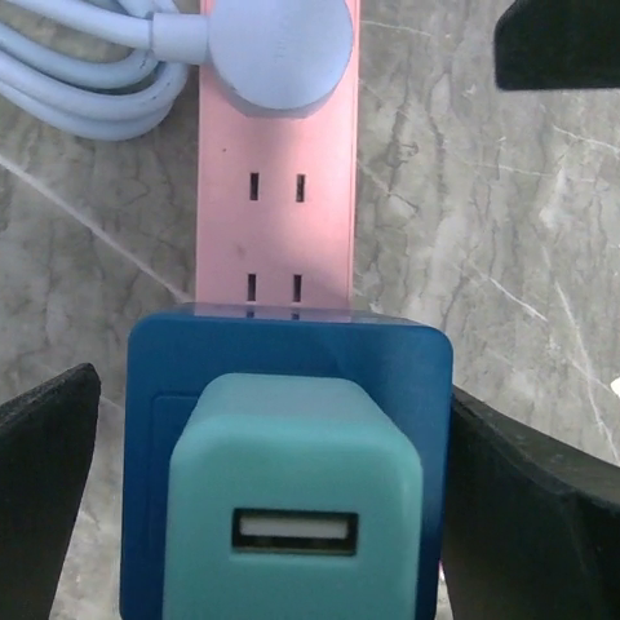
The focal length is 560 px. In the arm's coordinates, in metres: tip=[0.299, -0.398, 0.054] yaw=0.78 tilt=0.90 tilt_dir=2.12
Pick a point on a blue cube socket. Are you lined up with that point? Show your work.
Blue cube socket: at (194, 342)
Spot straight below the gripper: (256, 378)
Gap right in the picture ≈ -0.022 m
Gap up in the picture ≈ 0.013 m
Picture right, in the arm's axes = (cos(yaw), sin(yaw)) = (cos(0.78), sin(0.78)) = (0.711, 0.703)
Picture up, in the arm's axes = (-sin(yaw), cos(yaw)) = (-0.703, 0.711)
Move = gap right × picture right + gap up × picture up = -0.022 × (0.711, 0.703) + 0.013 × (-0.703, 0.711) = (-0.025, -0.006) m
New position = tip + move = (0.299, -0.398) + (-0.025, -0.006) = (0.274, -0.404) m
Distance to move = √((-0.025)² + (-0.006)²) = 0.026 m
Lined up (within 0.02 m)? 0.026 ≥ 0.02, so no
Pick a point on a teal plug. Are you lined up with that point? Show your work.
Teal plug: at (293, 509)
Spot straight below the gripper: (256, 378)
Gap right in the picture ≈ -0.013 m (as if seen from straight overhead; perspective puts the point's pixel right of the landing spot)
Gap up in the picture ≈ -0.006 m
Picture right, in the arm's axes = (cos(yaw), sin(yaw)) = (cos(0.78), sin(0.78)) = (0.711, 0.703)
Picture up, in the arm's axes = (-sin(yaw), cos(yaw)) = (-0.703, 0.711)
Move = gap right × picture right + gap up × picture up = -0.013 × (0.711, 0.703) + (-0.006) × (-0.703, 0.711) = (-0.005, -0.013) m
New position = tip + move = (0.299, -0.398) + (-0.005, -0.013) = (0.294, -0.411) m
Distance to move = √((-0.005)² + (-0.013)²) = 0.014 m
Lined up (within 0.02 m)? 0.014 < 0.02, so yes
